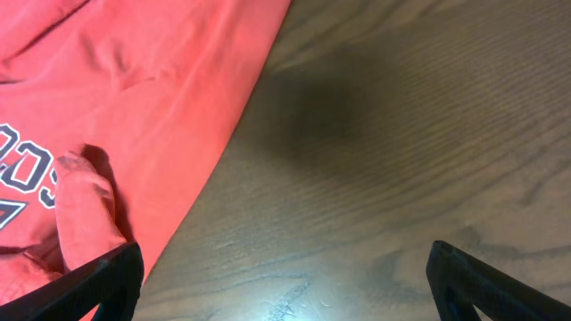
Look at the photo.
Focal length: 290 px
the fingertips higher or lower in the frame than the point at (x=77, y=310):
higher
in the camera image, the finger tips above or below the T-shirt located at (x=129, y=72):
below
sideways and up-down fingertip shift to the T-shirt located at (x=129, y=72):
0.153 metres to the left / 0.031 metres up
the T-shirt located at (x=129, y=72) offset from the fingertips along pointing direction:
0.222 metres
